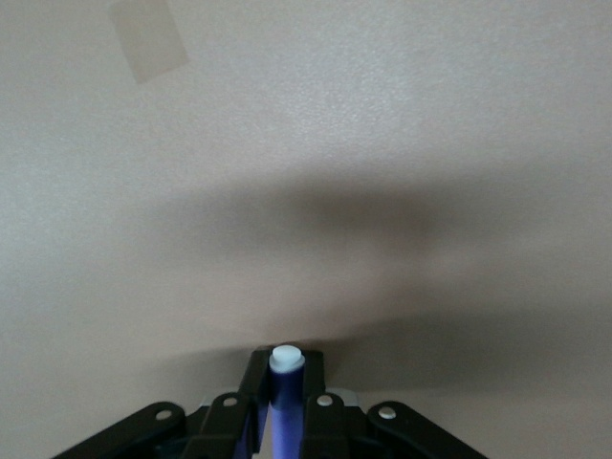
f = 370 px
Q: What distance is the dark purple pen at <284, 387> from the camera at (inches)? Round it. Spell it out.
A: six inches
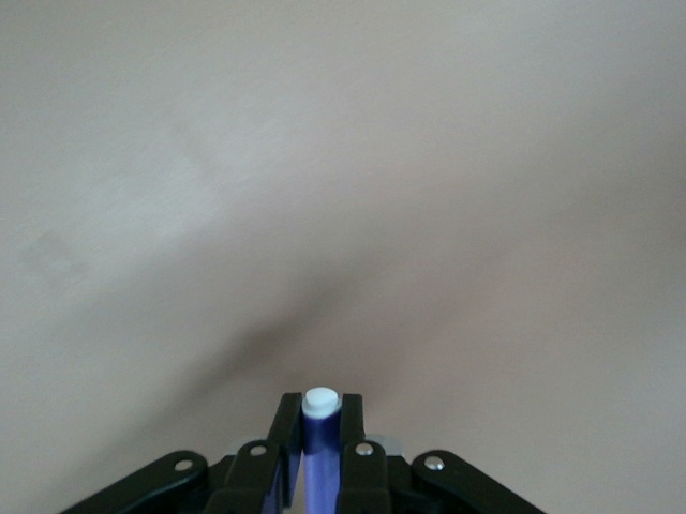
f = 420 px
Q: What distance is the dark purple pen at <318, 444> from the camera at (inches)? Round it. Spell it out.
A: six inches
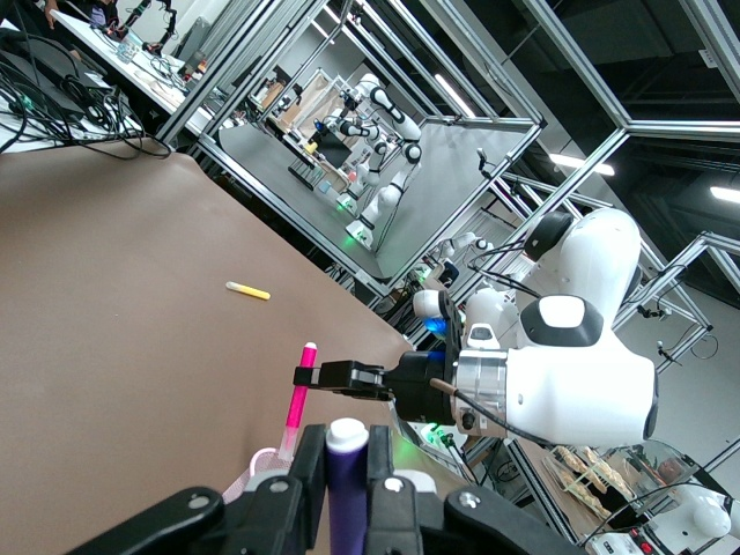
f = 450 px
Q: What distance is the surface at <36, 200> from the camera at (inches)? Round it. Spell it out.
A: twenty-eight inches
